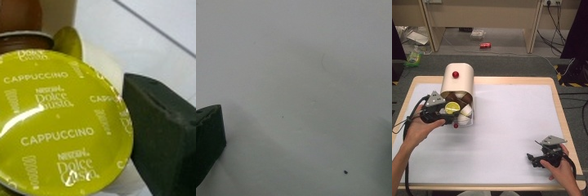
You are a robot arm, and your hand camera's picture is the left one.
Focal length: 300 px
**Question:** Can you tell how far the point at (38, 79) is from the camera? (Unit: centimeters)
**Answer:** About 9.3 centimeters from the camera.

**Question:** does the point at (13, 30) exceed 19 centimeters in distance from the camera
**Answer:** No

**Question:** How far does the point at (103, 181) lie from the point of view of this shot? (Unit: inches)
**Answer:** It's 3.2 inches away.

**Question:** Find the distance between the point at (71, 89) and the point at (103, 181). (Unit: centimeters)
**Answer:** About 2.8 centimeters, straight-line.

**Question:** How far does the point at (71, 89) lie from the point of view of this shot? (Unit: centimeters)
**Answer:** Roughly 9.4 centimeters.

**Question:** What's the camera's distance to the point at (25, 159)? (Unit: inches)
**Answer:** I'd say 3.1 inches.

